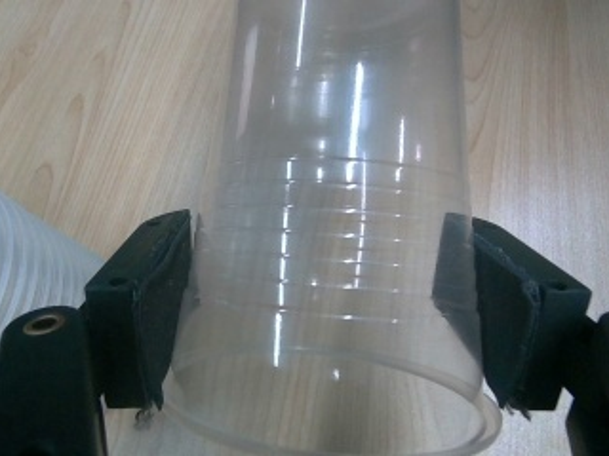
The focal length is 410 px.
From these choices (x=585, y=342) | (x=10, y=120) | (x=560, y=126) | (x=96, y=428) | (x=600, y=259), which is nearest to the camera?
(x=96, y=428)

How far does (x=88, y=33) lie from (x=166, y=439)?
0.259 meters

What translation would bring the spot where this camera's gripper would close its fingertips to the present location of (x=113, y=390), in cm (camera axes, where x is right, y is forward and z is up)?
(-3.7, -4.2, -2.2)

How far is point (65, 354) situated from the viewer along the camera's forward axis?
0.059m

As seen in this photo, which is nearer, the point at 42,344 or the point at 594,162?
the point at 42,344

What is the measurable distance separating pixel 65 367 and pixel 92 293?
0.014m

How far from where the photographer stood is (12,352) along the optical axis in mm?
58

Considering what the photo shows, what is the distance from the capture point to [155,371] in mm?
77

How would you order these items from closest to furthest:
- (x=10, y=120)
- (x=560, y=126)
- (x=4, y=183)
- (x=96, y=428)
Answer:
(x=96, y=428) → (x=560, y=126) → (x=4, y=183) → (x=10, y=120)

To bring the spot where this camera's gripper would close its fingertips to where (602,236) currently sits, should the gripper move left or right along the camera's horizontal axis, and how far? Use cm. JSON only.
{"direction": "right", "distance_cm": 12.0}

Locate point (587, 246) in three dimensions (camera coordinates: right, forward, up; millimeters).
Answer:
(115, 175, -7)

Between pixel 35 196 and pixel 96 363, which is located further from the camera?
pixel 35 196

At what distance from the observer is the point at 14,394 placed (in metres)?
0.051

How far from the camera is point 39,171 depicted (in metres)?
0.224

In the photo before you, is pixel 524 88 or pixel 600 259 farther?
pixel 524 88

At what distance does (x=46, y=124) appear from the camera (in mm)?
238

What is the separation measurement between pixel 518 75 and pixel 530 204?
0.075m

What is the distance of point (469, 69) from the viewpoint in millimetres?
220

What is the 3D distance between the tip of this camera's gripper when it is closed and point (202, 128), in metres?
0.139

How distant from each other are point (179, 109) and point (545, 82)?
0.627 feet

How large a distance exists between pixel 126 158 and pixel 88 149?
0.088ft

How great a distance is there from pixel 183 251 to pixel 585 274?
16.0cm

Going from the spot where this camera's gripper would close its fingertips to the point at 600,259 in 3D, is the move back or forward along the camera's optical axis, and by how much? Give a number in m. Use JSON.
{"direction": "forward", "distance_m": 0.059}

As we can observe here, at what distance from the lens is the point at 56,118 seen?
0.239m

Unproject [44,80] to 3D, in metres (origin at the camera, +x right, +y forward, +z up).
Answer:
(-0.168, 0.255, 0.095)

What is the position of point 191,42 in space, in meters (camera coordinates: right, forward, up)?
(-0.071, 0.253, 0.116)

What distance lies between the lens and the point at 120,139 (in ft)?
0.743
